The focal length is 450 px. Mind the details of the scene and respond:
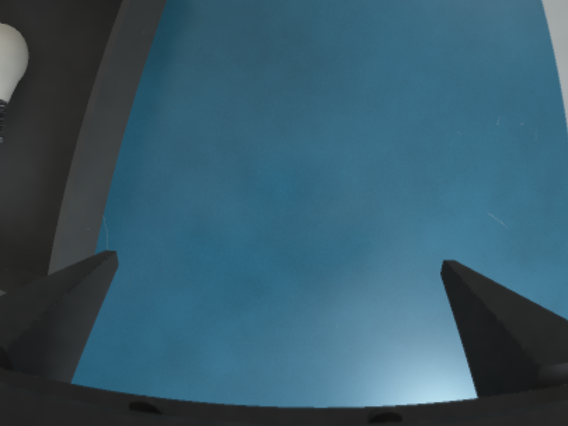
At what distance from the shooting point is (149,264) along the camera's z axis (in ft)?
0.588

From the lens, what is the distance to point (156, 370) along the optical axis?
182 millimetres

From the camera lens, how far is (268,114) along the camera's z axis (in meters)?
0.176

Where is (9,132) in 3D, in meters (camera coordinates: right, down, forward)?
(-0.124, -0.033, 0.173)

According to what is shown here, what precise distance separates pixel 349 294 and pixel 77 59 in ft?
0.501

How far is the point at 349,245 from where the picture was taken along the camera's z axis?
0.179m

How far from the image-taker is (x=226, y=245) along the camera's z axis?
179 mm

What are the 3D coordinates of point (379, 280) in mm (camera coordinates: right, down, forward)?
(39, 28, 180)

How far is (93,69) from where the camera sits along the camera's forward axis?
17.2 centimetres

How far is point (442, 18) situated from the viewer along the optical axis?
174 millimetres

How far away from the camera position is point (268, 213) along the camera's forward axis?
7.01 inches

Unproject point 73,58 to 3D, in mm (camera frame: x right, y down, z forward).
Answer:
(-92, -65, 171)

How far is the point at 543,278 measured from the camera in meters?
0.180
